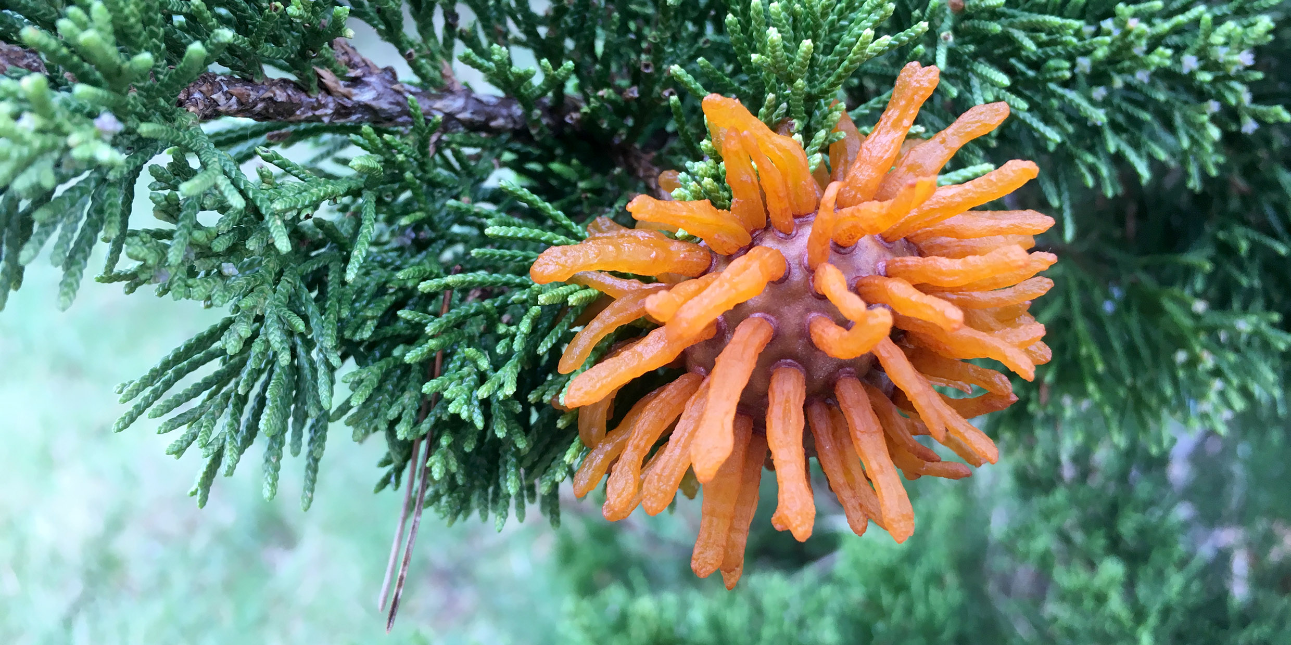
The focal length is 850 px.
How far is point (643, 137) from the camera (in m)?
0.116
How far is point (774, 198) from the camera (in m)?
0.083
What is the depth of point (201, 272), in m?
0.088
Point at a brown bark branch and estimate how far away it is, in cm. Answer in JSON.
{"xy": [372, 106], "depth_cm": 10.0}
